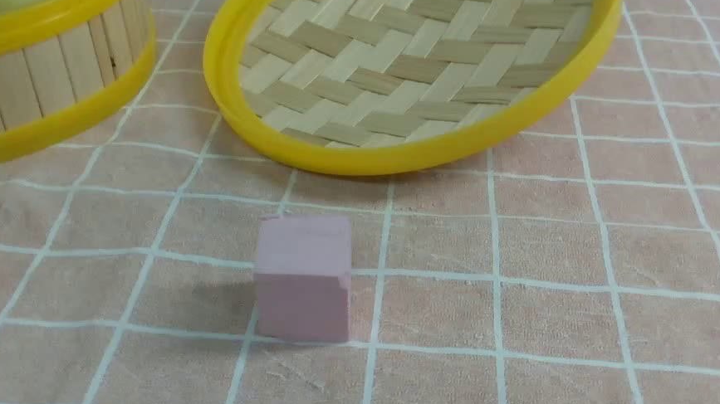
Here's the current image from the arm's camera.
To fit around the pink cube at 303,240, the fingers should spread 33 millimeters.
The distance from the camera to the pink cube at 303,240 is 274 millimeters.
In the real world, the longest dimension of the pink cube at 303,240 is about 47 millimeters.
